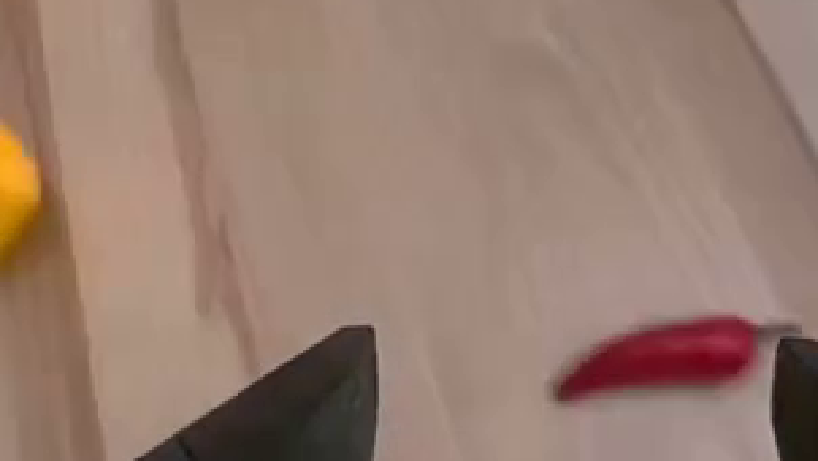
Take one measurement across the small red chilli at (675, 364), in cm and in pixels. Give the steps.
True span: about 1.7 cm
Edges: (671, 322), (678, 387)
Span in pixels = sqrt((678 - 671)^2 + (387 - 322)^2) = 65 px
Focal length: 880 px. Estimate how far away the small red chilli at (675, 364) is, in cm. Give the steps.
Depth = focal length * true span / span in pixels = 880 * 1.7 / 65 = 23.0 cm
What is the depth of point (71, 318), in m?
0.258
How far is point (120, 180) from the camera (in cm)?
27.3
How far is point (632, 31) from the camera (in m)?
0.272
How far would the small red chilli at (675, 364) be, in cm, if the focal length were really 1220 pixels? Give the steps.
Depth = focal length * true span / span in pixels = 1220 * 1.7 / 65 = 31.9 cm
